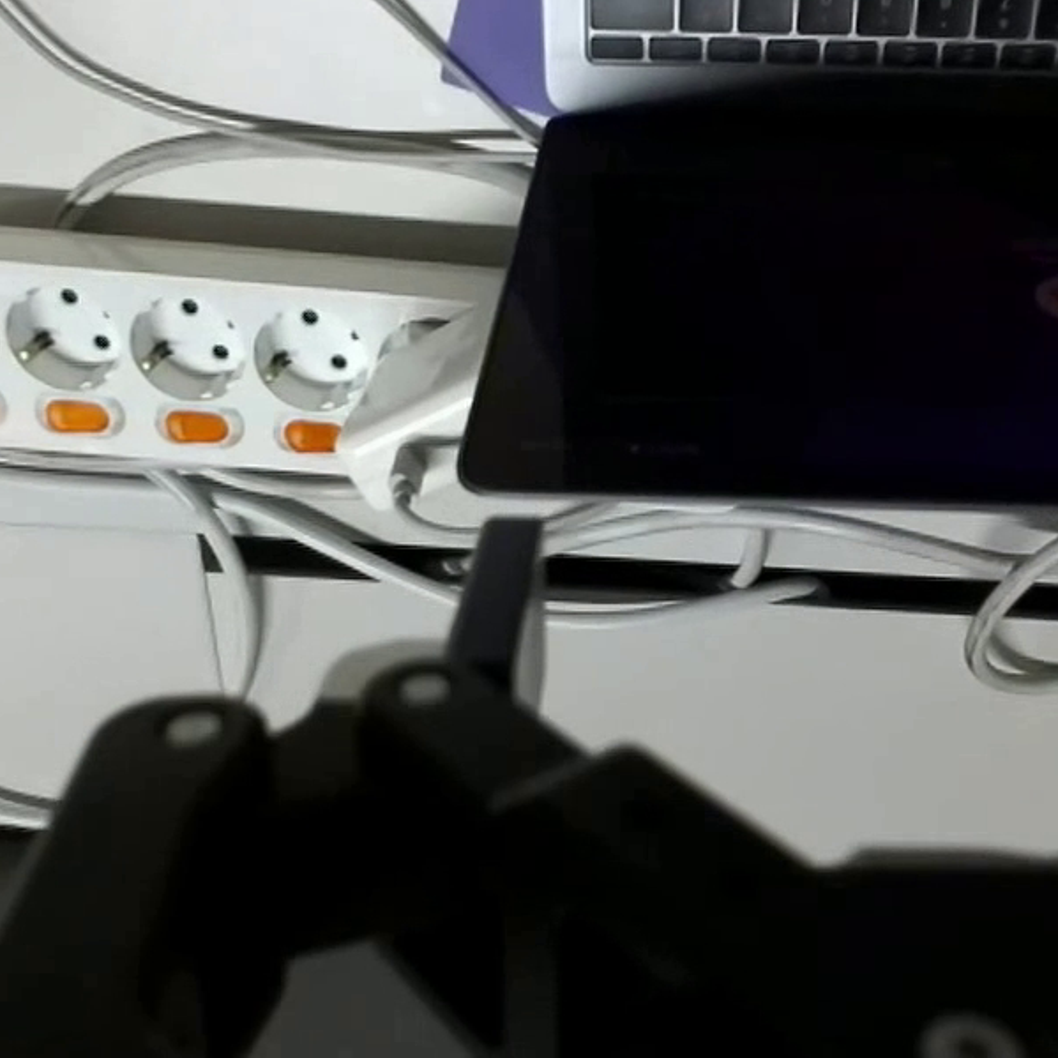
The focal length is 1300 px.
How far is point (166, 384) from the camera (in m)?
0.452
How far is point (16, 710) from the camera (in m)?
0.586
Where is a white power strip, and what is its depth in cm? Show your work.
Position in the image: (189, 348)
Endpoints: (157, 459), (176, 241)
Size in pixels = √((176 − 157)² + (459 − 241)²) = 219 px
True size ≈ 7.9 cm
Depth = focal length × true size / size in pixels = 1300 × 7.9 / 219 = 46.9 cm
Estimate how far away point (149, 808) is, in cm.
9.8
